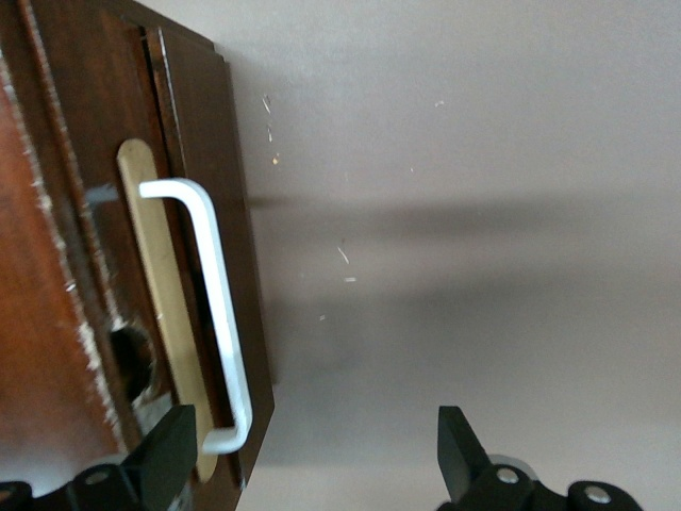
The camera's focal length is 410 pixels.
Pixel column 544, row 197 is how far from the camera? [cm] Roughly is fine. 35 centimetres
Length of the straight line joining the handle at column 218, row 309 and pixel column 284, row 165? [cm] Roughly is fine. 17 centimetres
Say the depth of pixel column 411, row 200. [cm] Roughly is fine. 35 centimetres
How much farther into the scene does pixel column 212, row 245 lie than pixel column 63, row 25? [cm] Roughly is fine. 5 centimetres
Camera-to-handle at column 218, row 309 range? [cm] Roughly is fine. 22 centimetres
